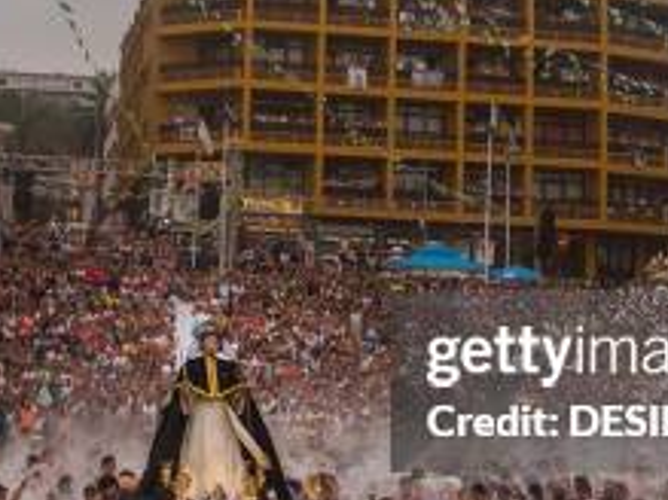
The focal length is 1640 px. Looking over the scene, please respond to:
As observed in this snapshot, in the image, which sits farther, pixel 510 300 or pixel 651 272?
pixel 651 272

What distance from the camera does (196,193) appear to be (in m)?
79.4

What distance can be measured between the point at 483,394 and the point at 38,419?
11326 mm

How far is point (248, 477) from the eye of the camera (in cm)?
2049

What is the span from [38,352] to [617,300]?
16.2 meters

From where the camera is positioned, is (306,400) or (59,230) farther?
(59,230)

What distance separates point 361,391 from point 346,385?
0.48 metres

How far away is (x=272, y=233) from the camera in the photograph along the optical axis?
7877 cm

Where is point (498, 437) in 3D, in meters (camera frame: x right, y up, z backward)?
(3.99, -4.56, -40.56)

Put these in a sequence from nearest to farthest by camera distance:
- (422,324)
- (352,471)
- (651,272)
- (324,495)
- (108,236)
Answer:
1. (324,495)
2. (352,471)
3. (422,324)
4. (651,272)
5. (108,236)

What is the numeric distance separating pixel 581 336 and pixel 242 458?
23.7 m

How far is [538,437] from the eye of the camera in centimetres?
4085

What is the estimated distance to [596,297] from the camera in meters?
45.4

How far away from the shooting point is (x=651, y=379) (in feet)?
136

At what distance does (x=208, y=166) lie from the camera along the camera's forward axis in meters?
78.1

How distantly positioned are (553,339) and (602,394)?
234 cm

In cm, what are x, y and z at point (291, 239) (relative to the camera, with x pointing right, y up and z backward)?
(-206, 51, -7840)

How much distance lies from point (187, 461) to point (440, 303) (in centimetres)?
2659

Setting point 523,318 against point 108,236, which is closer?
point 523,318

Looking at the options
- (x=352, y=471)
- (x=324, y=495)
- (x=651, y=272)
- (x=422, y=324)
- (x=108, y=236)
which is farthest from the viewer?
(x=108, y=236)

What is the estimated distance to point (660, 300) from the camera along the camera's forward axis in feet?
142

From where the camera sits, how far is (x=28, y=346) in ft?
154

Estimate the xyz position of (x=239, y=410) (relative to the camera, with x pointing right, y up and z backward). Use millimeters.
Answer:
(-1185, -1994, -20521)
